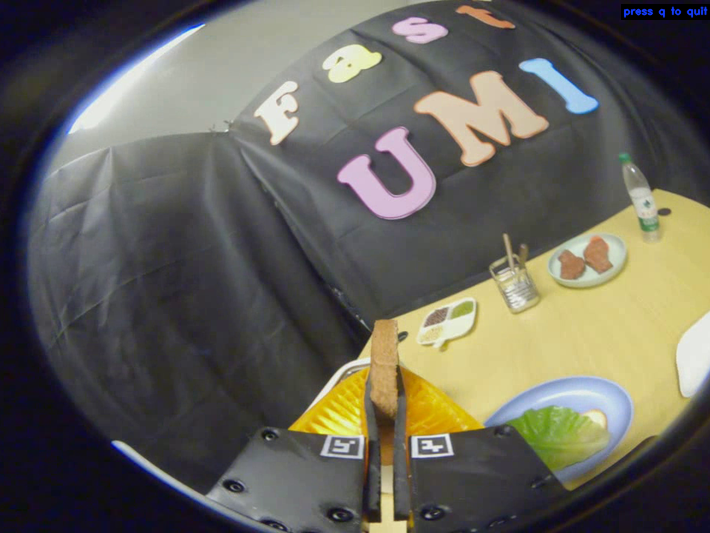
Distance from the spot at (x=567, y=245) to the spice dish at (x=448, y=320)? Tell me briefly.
Roughly 422 mm in a straight line.
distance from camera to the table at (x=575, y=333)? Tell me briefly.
About 273 mm from the camera.
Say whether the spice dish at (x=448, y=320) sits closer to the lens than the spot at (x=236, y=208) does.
Yes
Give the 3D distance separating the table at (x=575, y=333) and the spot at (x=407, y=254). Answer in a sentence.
My estimate is 661 mm.
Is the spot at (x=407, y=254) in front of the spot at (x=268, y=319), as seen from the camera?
No
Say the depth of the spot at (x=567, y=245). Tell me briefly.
Somewhere near 470 mm.
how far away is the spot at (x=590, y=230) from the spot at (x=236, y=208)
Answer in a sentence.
I'd say 1308 mm.
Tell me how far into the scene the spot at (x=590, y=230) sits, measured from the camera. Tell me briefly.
513 mm or so.
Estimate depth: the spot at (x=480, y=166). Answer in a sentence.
The spot at (x=480, y=166) sits about 647 mm away.
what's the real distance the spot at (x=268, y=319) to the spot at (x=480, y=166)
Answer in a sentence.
It comes to 892 mm.
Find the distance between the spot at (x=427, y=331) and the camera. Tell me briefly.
Close to 586 mm.
